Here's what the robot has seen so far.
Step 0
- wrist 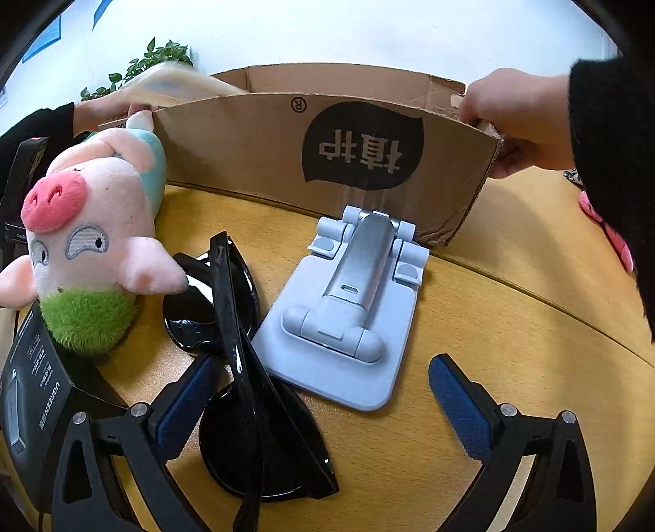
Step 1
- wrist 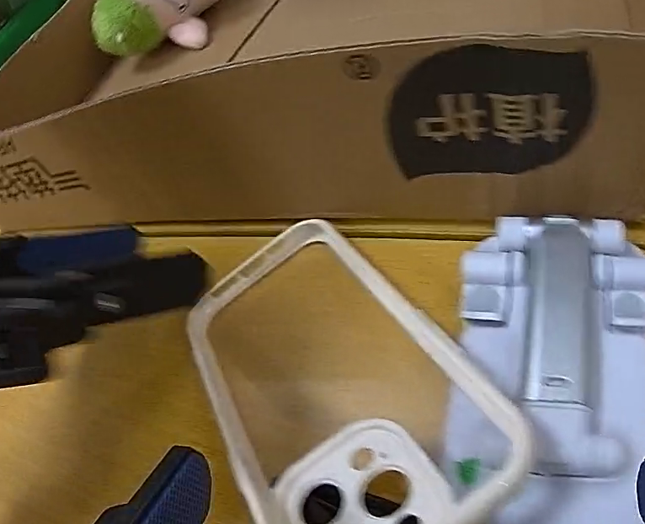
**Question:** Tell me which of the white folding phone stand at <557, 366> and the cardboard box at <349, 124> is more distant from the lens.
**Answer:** cardboard box

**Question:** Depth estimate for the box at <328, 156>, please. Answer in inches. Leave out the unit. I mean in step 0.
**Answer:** 5.8

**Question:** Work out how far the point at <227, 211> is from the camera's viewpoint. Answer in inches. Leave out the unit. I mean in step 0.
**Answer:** 7.6

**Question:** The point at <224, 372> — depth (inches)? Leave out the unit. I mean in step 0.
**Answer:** 4.6

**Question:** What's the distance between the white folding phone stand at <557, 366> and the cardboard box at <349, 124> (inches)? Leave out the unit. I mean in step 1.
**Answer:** 4.1

